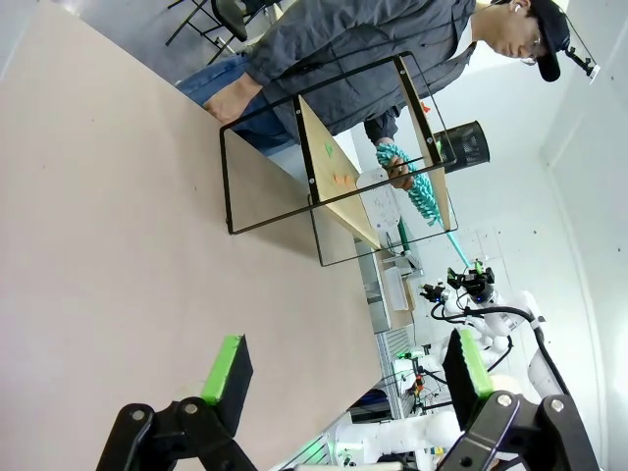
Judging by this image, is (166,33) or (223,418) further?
(166,33)

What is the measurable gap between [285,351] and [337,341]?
0.278 m

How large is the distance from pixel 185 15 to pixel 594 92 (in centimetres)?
299.6

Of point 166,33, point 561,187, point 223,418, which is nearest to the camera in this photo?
point 223,418

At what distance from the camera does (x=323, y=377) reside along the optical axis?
28.83 inches

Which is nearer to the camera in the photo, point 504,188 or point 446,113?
point 446,113

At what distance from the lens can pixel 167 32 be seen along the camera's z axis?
1.824 metres

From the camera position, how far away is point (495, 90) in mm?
2256

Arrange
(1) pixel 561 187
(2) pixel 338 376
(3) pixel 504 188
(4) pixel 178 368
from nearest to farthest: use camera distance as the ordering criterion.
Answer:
(4) pixel 178 368, (2) pixel 338 376, (1) pixel 561 187, (3) pixel 504 188

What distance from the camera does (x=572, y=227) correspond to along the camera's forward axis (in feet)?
9.710

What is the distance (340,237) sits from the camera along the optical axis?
1.158 m

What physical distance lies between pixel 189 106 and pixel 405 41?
523mm

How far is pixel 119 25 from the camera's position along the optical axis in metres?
1.410

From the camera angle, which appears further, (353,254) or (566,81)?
(566,81)

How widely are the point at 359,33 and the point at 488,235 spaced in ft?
10.604

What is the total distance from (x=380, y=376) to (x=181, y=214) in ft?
3.122

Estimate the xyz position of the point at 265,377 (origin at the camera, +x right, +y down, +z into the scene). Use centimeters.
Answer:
(-7.7, 21.7, 53.4)

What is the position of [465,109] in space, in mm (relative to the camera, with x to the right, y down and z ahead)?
(1192, -1033, 2493)

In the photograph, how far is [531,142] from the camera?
2.992 meters

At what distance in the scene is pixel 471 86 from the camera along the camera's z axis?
7.288 ft

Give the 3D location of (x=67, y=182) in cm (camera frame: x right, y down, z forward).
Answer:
(-24.8, -5.9, 29.4)

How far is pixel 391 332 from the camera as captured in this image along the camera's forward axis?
2121 mm

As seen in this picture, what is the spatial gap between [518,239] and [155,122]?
12.032 feet
